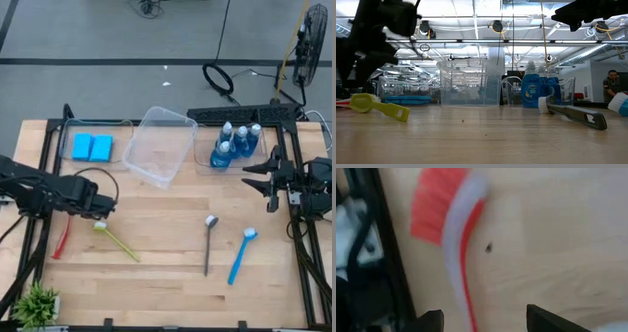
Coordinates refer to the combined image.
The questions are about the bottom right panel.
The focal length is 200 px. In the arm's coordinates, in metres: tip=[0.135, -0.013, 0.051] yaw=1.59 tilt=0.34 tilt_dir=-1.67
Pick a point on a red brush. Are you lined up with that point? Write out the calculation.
Red brush: pixel (462, 258)
Spot straight below the gripper: (502, 277)
Gap right in the picture ~ -0.033 m
Gap up in the picture ~ 0.018 m
Picture right, in the arm's axes = (cos(yaw), sin(yaw)) = (cos(1.59), sin(1.59)) = (-0.019, 1.000)
Picture up, in the arm's axes = (-sin(yaw), cos(yaw)) = (-1.000, -0.019)
Move = gap right * picture right + gap up * picture up = -0.033 * (-0.019, 1.000) + 0.018 * (-1.000, -0.019) = (-0.017, -0.033) m
Target = tip + move = (0.135, -0.013) + (-0.017, -0.033) = (0.118, -0.046) m
Distance to move = sqrt((-0.017)**2 + (-0.033)**2) = 0.037 m
Lined up (within 0.02 m)? 0.037 >= 0.02, so no
